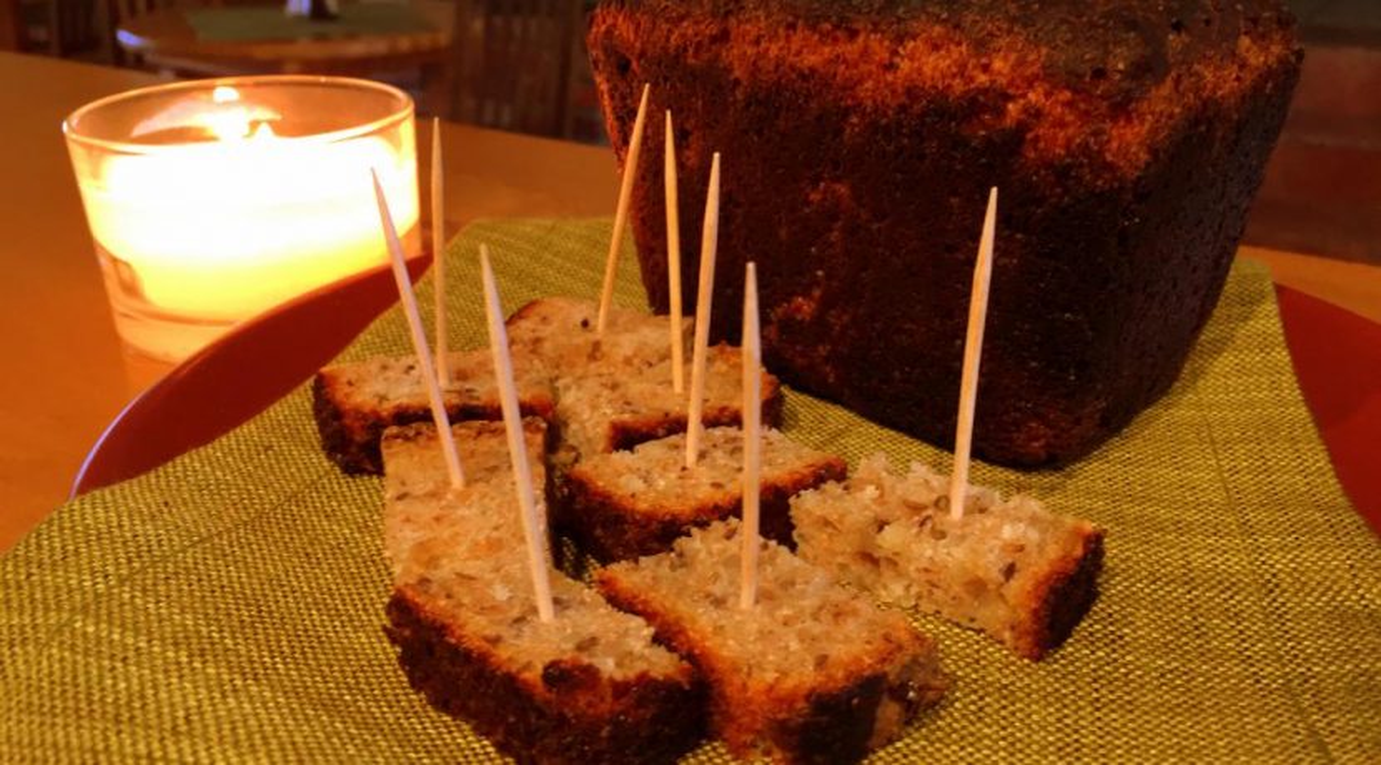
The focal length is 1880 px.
How long is the lit candle at its longest point?
A: 4.2 centimetres
B: 6.7 centimetres
C: 10.7 centimetres
D: 17.3 centimetres
B
What's the depth of the lit candle in this frame?
A: 59.4 centimetres
B: 37.8 centimetres
B
